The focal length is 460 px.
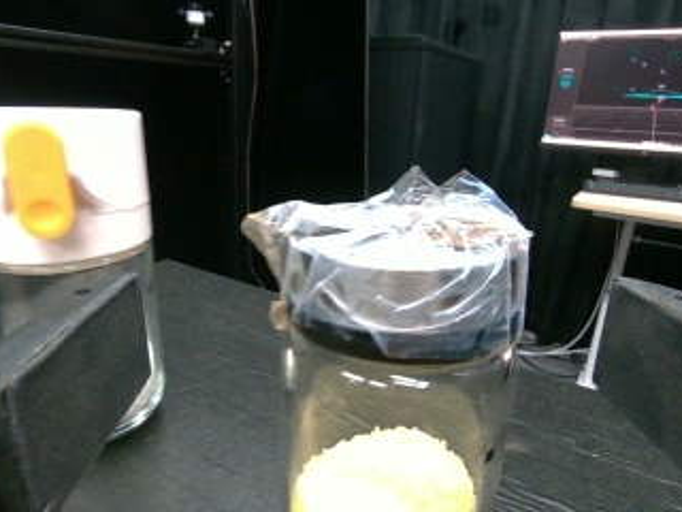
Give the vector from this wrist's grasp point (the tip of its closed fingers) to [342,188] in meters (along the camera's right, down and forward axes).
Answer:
(-0.003, -0.203, 1.231)

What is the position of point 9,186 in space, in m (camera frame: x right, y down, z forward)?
(-0.096, -0.020, 0.129)

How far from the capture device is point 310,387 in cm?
10.2

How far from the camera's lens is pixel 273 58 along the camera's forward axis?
4.357 ft

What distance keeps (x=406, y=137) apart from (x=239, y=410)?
1.312 m

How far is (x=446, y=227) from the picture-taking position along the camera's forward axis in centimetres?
9.6

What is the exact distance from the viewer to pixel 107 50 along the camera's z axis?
3.389 ft

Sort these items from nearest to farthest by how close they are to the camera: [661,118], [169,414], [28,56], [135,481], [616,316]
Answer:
[616,316], [135,481], [169,414], [28,56], [661,118]

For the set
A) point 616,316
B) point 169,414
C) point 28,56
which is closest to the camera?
point 616,316

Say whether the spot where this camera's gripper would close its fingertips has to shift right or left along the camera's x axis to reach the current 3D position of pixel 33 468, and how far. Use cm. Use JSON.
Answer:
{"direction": "left", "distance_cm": 4.5}

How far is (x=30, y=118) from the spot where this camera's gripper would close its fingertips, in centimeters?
10.6

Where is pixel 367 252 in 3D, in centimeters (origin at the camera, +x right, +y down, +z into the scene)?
(0.5, -0.1, 9.1)

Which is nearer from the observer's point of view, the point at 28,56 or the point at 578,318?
the point at 28,56

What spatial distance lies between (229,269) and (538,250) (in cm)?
122.6

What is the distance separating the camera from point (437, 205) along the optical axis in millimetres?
104

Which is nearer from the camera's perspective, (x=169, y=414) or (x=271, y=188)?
(x=169, y=414)

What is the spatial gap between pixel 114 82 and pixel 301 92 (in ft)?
1.609

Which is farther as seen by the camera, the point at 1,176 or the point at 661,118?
the point at 661,118

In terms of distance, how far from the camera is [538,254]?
189.4cm

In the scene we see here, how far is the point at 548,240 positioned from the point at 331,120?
1071 millimetres

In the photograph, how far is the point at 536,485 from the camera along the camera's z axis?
0.574ft

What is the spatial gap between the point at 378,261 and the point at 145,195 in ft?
0.387

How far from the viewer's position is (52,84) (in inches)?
38.33

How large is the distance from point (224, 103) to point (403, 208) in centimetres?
136.4

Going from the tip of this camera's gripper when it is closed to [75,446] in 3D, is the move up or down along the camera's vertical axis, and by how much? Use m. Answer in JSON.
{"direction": "down", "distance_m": 0.020}

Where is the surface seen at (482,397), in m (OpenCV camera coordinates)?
(0.029, 0.029, 0.097)

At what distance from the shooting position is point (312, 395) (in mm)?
102
